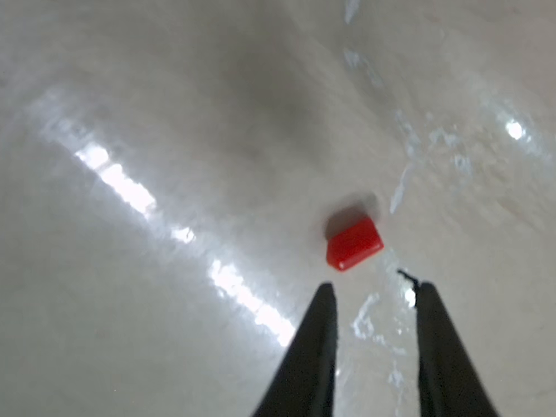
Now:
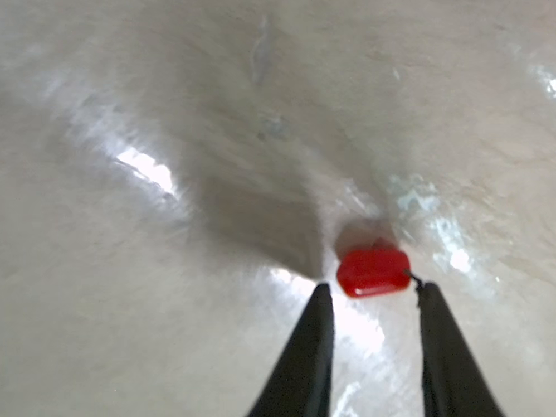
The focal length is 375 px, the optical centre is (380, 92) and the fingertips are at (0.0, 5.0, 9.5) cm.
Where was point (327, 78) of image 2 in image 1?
[395, 27]
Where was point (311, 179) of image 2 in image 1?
[371, 105]
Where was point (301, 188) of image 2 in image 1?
[363, 111]
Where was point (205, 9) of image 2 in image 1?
out of view
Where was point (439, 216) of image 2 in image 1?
[457, 153]
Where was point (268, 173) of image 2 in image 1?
[343, 95]
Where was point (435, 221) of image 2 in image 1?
[454, 156]
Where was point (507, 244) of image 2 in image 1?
[503, 187]
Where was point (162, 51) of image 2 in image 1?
out of view
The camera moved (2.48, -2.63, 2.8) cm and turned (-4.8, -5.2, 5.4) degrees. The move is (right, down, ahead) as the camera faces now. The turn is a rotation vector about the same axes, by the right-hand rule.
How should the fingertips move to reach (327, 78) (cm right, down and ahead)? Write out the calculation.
Match in image 1: (395, 27)
Lens distortion: small
Corrected for the turn = (395, 27) rotated by (4.8, 5.2, -5.4) degrees = (422, -9)
Parallax in x = 422 - 327 = 95 px
Pixels from centre = 422 - 380 = 42 px
Depth = (focal length * move right - pixels from centre * move ahead) / parallax = (375 * 2.48 - 42 * 2.8) / 95 = (930 - 117.6) / 95 = 812.4 / 95 = 8.6 cm
Right of the camera = (x - centre x) * depth / focal length = (327 - 380) * 8.6 / 375 = -1.2 cm
Down from the camera = (y - centre y) * depth / focal length = (78 - 92) * 8.6 / 375 = -0.3 cm
Offset = (right, down, depth) - fingertips = (-1.2, -0.3, 8.6) - (0.0, 5.0, 9.5) = (-1.2, -5.3, -0.9) cm
Between the fingers? no
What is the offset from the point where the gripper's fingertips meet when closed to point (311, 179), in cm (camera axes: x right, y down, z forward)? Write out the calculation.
Match in image 1: (371, 105)
Lens distortion: small
Corrected for the turn = (371, 105) rotated by (4.8, 5.2, -5.4) degrees = (405, 73)
Parallax in y = 73 - 179 = -106 px
Pixels from centre = 73 - 92 = -19 px
Depth = (focal length * move down - pixels from centre * move ahead) / parallax = (375 * (-2.63) - (-19) * 2.8) / (-106) = (-986.25 - (-53.2)) / (-106) = -933.05 / (-106) = 8.8 cm
Right of the camera = (x - centre x) * depth / focal length = (311 - 380) * 8.8 / 375 = -1.6 cm
Down from the camera = (y - centre y) * depth / focal length = (179 - 92) * 8.8 / 375 = 2.0 cm
Offset = (right, down, depth) - fingertips = (-1.6, 2.0, 8.8) - (0.0, 5.0, 9.5) = (-1.6, -3.0, -0.7) cm
Between the fingers? no
